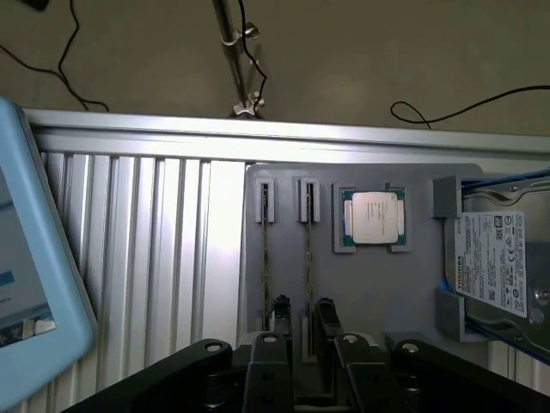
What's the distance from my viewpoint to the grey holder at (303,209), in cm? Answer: Somewhere near 26.5 centimetres.
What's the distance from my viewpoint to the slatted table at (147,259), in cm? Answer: Somewhere near 29.0 centimetres.
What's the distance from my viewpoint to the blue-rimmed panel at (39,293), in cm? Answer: Somewhere near 25.1 centimetres.
